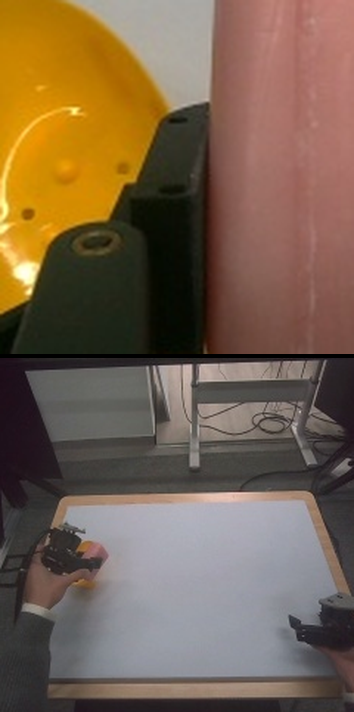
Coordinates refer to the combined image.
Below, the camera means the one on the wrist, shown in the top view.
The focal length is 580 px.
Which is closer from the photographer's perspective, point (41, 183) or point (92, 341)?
point (92, 341)

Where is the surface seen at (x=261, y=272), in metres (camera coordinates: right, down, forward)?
(0.012, 0.013, 0.079)

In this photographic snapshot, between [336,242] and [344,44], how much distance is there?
2.7 cm

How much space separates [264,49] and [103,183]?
0.113 meters

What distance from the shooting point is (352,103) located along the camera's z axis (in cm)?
7.7

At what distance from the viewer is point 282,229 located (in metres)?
0.078

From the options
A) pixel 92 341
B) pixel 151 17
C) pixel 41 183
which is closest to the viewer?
pixel 92 341

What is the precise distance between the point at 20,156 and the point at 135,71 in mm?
46

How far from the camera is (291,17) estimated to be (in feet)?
0.256

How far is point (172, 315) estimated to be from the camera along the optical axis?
3.27 inches

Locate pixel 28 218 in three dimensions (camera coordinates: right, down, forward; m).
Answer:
(-0.044, 0.012, 0.184)

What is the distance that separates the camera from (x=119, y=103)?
184 mm

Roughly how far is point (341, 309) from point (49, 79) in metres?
0.133

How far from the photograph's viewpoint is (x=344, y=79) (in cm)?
7.7

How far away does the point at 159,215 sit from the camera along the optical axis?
0.079 meters

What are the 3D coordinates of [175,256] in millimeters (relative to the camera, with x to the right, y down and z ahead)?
(0, 11, 81)

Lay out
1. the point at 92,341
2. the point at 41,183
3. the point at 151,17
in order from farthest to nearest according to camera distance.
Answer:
the point at 151,17 → the point at 41,183 → the point at 92,341

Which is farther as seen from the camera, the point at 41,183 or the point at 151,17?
the point at 151,17

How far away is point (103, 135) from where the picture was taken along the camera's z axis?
0.186 meters

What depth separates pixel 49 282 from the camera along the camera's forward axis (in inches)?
2.80

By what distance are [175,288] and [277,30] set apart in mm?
38

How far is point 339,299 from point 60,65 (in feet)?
0.429

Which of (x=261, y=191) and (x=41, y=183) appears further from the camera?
(x=41, y=183)
